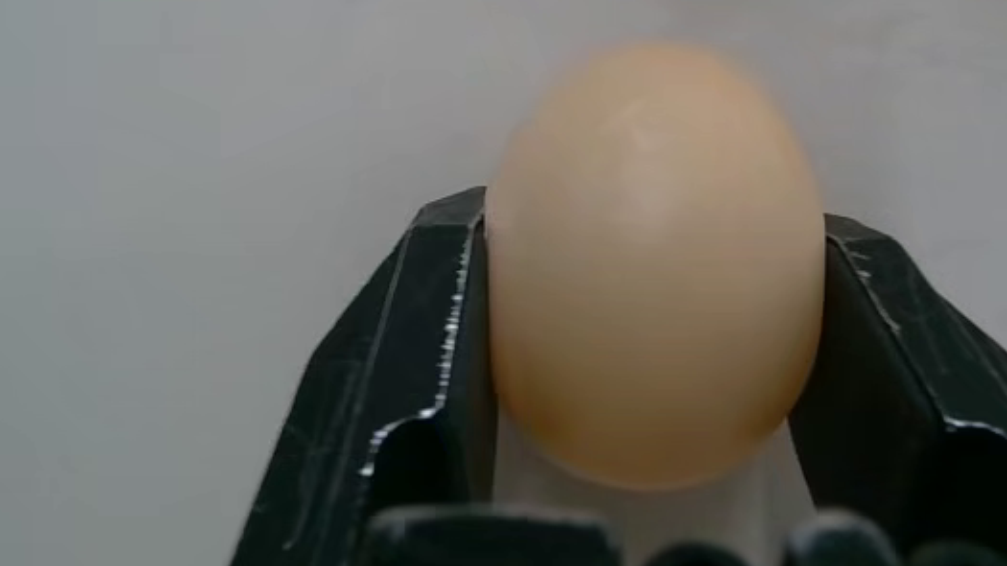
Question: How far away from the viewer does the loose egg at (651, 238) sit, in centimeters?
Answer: 7.0 cm

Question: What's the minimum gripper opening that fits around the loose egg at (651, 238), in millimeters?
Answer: 33 mm

